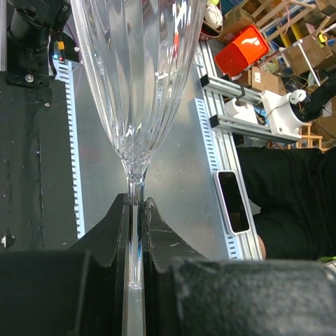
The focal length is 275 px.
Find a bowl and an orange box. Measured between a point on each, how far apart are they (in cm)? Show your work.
Bowl: at (136, 63), depth ~ 8.8 cm
Orange box: at (243, 47), depth ~ 243.5 cm
Gap in the image plane ~ 144.0 cm
Depth gap = 243.5 - 8.8 = 234.7 cm
Straight-line distance = sqrt(gap in the image plane**2 + depth gap**2) = sqrt(144.0**2 + 234.7**2) = 275.4 cm
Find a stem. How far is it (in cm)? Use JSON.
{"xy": [134, 210], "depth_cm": 12.2}
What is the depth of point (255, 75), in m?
2.484
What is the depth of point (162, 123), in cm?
10.1
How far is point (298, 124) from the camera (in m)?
0.836
